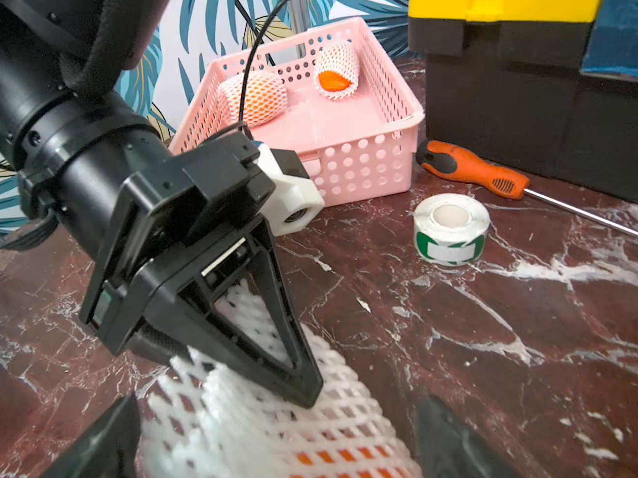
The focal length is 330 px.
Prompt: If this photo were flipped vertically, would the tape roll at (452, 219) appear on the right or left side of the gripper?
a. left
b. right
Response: b. right

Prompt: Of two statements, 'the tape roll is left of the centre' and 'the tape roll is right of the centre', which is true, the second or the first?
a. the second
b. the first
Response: a. the second

